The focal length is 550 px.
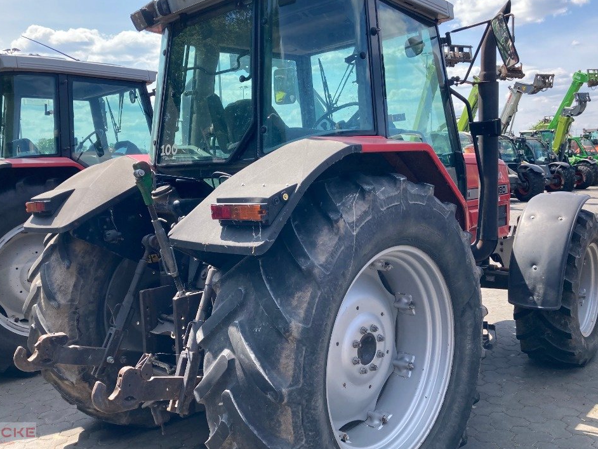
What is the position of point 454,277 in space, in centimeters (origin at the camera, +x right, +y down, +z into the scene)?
(70, 24, 251)

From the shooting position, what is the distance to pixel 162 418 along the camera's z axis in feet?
7.26

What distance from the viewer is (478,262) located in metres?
3.66

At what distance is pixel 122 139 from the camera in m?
5.53

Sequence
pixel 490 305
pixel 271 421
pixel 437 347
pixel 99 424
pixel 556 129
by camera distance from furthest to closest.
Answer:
1. pixel 556 129
2. pixel 490 305
3. pixel 99 424
4. pixel 437 347
5. pixel 271 421

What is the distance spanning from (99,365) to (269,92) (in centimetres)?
148

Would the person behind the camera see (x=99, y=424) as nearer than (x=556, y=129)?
Yes

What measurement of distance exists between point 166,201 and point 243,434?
1.23 meters

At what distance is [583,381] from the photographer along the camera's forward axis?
3.59 metres

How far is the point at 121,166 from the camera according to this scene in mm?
2796

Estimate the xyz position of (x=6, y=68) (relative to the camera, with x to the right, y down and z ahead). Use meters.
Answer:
(-2.61, -1.39, 4.90)

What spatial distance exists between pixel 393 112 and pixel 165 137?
1233 millimetres

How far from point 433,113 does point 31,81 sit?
12.4 ft

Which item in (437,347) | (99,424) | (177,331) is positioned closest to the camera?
(177,331)

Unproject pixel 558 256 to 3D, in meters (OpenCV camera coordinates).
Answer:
(1.57, 0.20, 3.36)

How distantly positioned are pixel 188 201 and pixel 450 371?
4.83 feet

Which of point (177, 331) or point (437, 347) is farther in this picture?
point (437, 347)

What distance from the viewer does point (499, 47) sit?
3.24 meters

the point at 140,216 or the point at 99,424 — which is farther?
the point at 99,424

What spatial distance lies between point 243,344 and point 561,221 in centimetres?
259

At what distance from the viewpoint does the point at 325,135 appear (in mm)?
2487

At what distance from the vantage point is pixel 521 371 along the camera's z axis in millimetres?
3794

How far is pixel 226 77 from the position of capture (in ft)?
8.98
